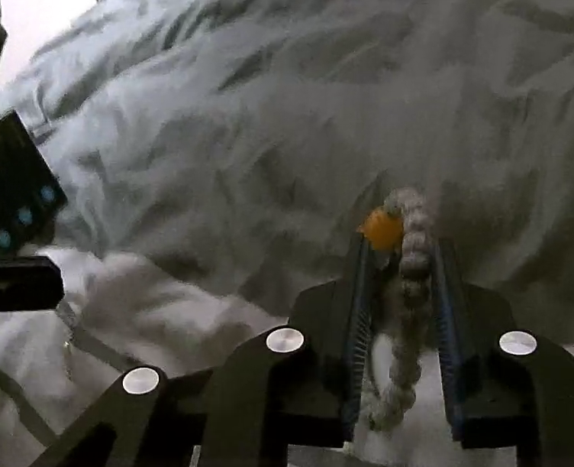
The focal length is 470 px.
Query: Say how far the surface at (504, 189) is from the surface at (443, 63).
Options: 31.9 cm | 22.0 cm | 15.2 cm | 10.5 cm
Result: 10.5 cm
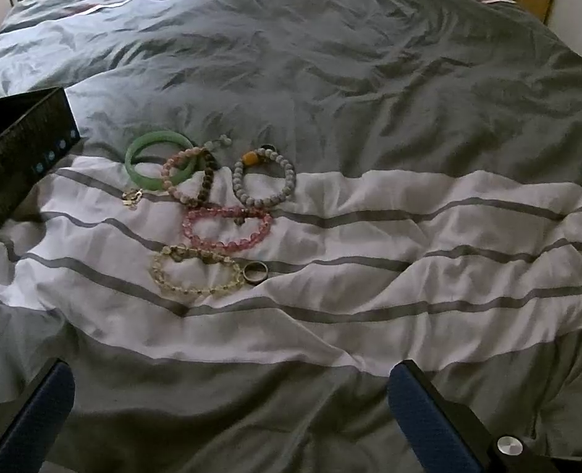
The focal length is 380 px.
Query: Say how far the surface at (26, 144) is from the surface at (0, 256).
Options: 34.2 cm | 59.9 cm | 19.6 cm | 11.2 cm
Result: 11.2 cm
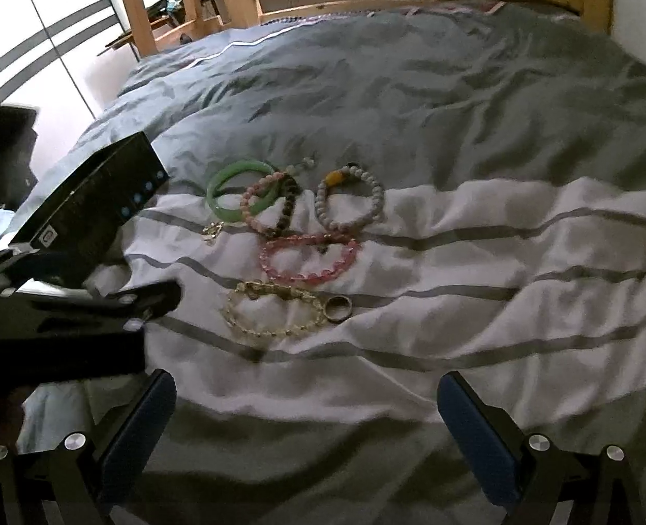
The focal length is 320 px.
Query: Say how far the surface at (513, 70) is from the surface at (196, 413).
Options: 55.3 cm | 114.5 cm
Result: 55.3 cm
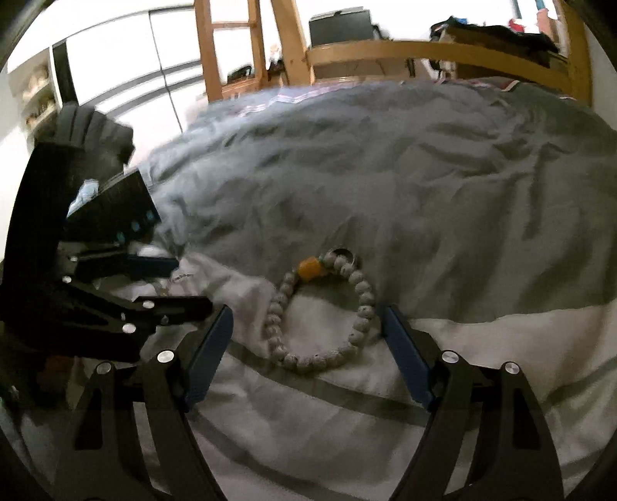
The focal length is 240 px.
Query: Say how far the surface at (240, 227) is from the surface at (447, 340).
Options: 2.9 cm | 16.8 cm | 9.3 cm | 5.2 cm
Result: 16.8 cm
